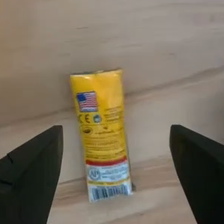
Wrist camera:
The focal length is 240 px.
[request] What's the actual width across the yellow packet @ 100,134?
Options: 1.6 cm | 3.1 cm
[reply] 3.1 cm
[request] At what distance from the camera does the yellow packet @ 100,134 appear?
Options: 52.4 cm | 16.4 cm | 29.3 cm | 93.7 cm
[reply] 16.4 cm
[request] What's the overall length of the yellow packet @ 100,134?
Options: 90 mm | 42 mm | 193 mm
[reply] 90 mm
